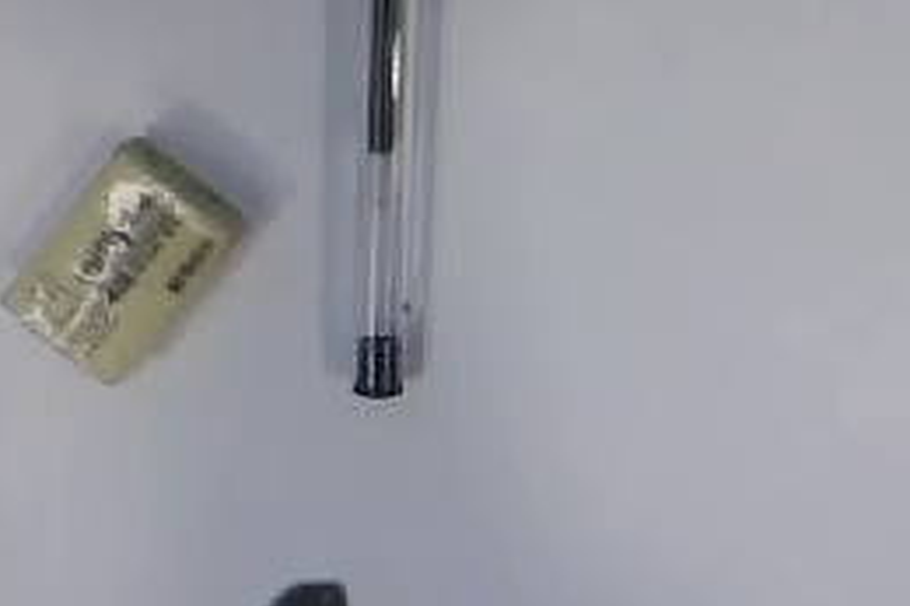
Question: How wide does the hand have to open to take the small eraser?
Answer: 2.3 centimeters

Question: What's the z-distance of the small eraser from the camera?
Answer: 26.4 centimeters

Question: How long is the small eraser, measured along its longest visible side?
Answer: 3.4 centimeters

